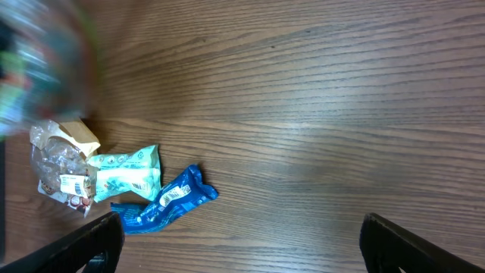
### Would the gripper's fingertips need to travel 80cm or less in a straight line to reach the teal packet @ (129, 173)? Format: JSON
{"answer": true}

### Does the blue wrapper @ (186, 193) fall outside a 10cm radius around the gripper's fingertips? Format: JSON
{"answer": true}

